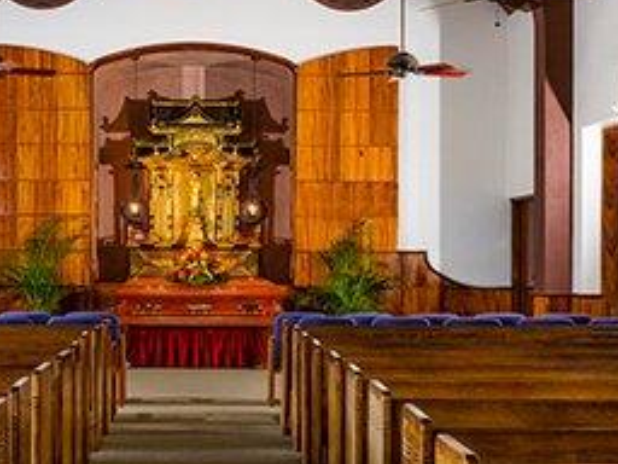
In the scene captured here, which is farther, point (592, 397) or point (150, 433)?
point (150, 433)

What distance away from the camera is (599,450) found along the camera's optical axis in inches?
139

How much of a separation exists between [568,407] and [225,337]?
29.4ft

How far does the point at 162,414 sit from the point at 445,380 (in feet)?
15.2

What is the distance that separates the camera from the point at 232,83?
14657 millimetres

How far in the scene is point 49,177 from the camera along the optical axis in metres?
14.1

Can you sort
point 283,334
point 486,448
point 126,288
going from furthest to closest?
point 126,288 → point 283,334 → point 486,448

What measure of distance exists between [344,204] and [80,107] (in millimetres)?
2846

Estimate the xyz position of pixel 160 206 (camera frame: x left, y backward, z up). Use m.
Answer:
(1.50, -14.24, 0.25)

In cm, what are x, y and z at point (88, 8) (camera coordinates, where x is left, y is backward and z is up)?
(223, -1403, 225)

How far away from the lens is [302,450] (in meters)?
7.46

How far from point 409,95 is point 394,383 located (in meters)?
9.65

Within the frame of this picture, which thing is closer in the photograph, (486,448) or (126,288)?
(486,448)

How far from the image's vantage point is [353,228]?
1439cm

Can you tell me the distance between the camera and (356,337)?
7499mm

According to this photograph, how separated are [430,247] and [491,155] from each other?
111 cm

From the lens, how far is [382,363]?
5.79 meters

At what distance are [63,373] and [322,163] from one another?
28.5 ft

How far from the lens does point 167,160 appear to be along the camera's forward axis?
1416 centimetres

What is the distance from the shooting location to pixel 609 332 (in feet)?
26.8

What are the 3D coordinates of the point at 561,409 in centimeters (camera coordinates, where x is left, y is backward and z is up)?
(-75, -436, -53)

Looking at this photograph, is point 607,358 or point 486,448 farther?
point 607,358

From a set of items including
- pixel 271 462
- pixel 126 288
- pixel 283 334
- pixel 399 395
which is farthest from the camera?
pixel 126 288
